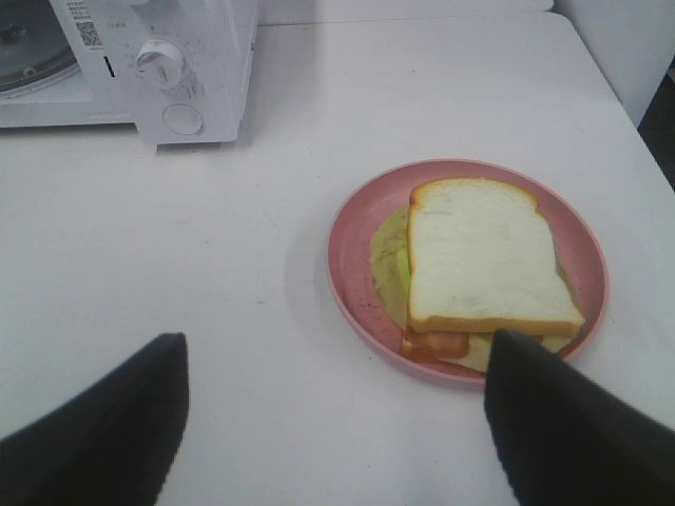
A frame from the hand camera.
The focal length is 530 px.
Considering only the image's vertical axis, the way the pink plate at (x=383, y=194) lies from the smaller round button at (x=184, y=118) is down.
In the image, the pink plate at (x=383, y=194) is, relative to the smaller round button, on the right.
